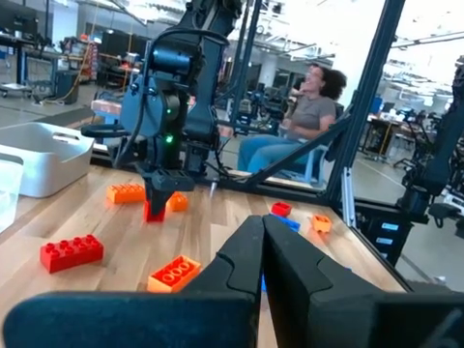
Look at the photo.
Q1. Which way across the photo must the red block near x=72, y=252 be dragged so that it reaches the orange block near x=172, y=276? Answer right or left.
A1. right

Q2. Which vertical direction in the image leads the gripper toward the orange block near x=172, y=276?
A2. down

